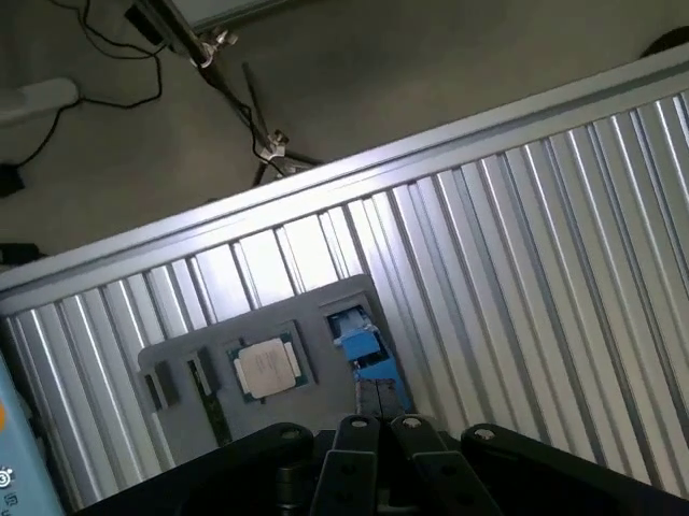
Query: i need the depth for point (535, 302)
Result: Relative to the camera, point (535, 302) sits at a depth of 0.359 m.
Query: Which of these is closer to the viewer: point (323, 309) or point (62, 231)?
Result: Point (323, 309) and point (62, 231) differ in depth, and the closer of them is point (323, 309).
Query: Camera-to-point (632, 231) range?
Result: In camera coordinates, point (632, 231) has a depth of 0.360 m.
